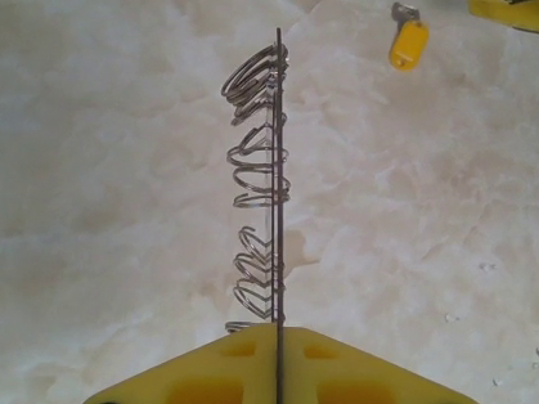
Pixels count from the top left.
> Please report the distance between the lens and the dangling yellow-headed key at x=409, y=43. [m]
Seen from the camera, the dangling yellow-headed key at x=409, y=43 lies at a depth of 0.400 m.
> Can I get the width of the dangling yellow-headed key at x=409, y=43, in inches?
The true width of the dangling yellow-headed key at x=409, y=43 is 1.0 in.
